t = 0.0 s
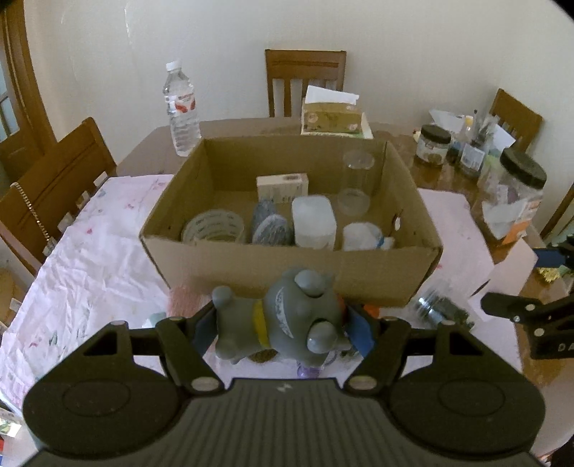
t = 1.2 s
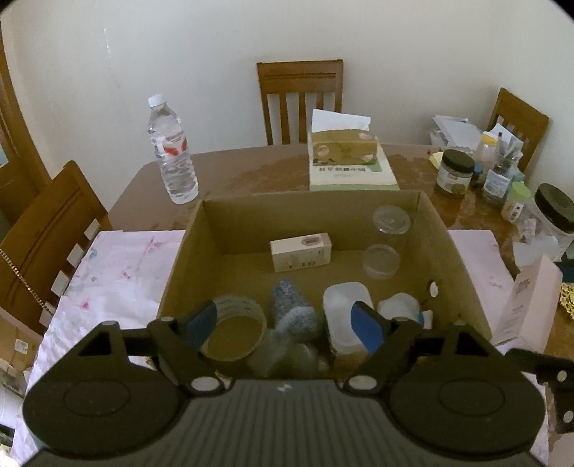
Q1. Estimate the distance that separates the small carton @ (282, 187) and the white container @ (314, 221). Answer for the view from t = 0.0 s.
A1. 14.1 centimeters

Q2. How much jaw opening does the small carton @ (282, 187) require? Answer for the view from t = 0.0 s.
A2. 4.6 centimeters

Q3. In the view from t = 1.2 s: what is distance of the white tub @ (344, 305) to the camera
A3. 23.5 centimeters

